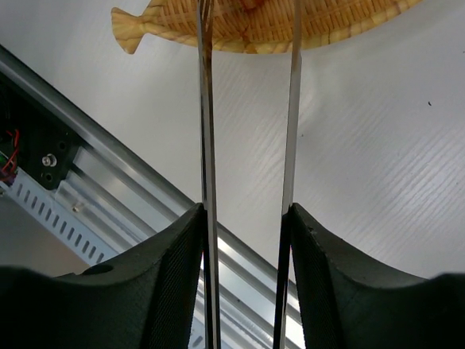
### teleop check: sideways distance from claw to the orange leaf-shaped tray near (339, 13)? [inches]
right by 2.4in

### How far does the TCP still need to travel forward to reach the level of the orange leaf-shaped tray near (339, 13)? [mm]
128mm

